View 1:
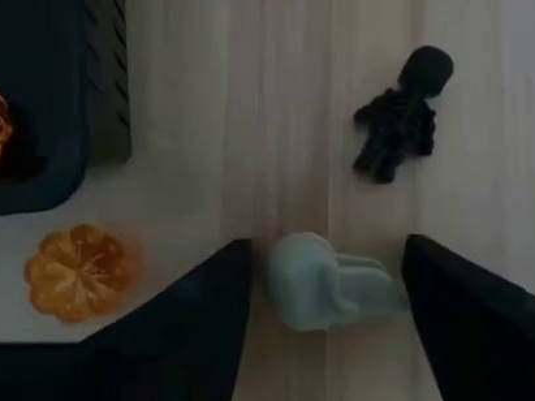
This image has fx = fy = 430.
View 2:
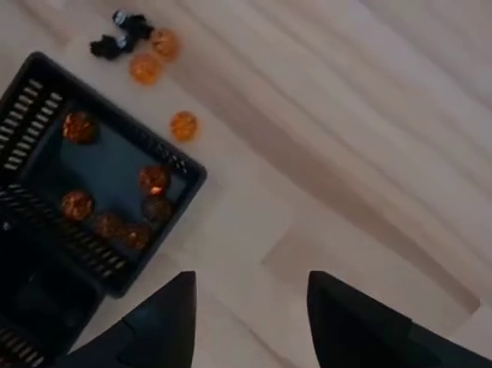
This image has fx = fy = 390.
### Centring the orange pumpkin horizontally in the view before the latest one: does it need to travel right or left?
right

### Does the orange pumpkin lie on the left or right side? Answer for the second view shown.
left

